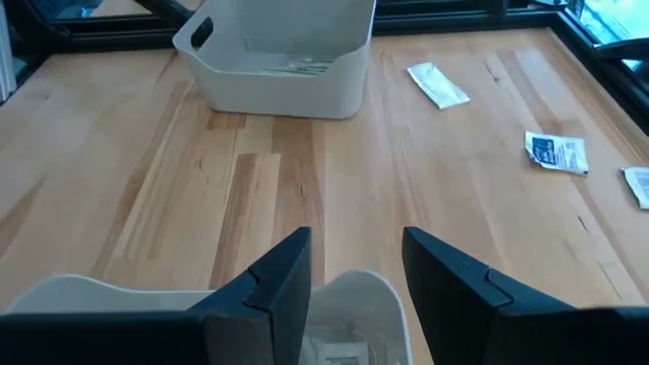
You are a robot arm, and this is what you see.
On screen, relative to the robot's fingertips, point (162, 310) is lower.
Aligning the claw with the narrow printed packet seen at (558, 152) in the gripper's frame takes 8.2 inches right and 1.0 inches down.
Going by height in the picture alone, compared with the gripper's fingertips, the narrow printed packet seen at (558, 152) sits higher.
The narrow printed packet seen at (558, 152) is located 11.7 inches from the end effector's fingertips.
